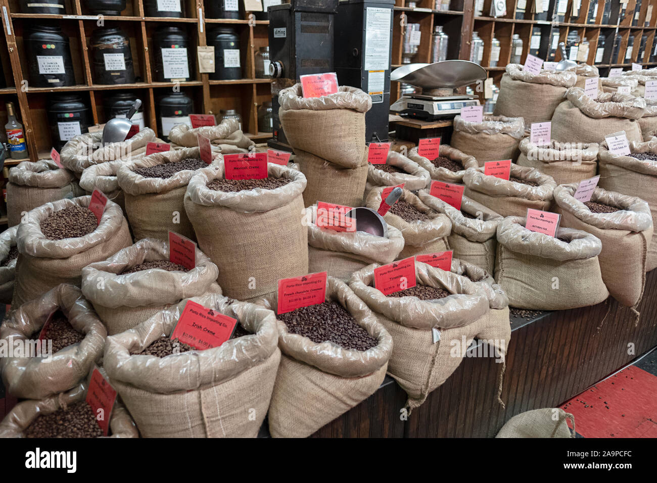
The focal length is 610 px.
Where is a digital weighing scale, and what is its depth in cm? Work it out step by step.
Position in the image: (436, 89)
Endpoints: (390, 106), (486, 75)
Size in the image = √((486 − 390)² + (106 − 75)²) = 101 px
Actual size ≈ 43.5 cm
Distance = focal length × actual size ÷ size in the image = 610 × 43.5 ÷ 101 = 262.7 cm
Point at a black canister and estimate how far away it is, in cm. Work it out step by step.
Position in the image: (48, 57)
Endpoints: (39, 25), (57, 87)
Size in the image = √((57 − 39)² + (87 − 25)²) = 65 px
Actual size ≈ 30.6 cm
Distance = focal length × actual size ÷ size in the image = 610 × 30.6 ÷ 65 = 287.2 cm
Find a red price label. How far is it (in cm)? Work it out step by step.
Position in the image: (101, 399)
Endpoints: (96, 367), (105, 436)
Size in the image = √((105 − 96)² + (436 − 367)²) = 70 px
Actual size ≈ 15.5 cm
Distance = focal length × actual size ÷ size in the image = 610 × 15.5 ÷ 70 = 135.1 cm
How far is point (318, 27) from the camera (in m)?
2.289
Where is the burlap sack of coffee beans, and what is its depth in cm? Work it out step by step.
Position in the image: (197, 375)
Endpoints: (113, 386), (278, 366)
Size in the image = √((278 − 113)² + (386 − 366)²) = 166 px
Actual size ≈ 36.3 cm
Distance = focal length × actual size ÷ size in the image = 610 × 36.3 ÷ 166 = 133.4 cm
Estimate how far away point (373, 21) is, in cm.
235.6
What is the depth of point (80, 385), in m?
1.448
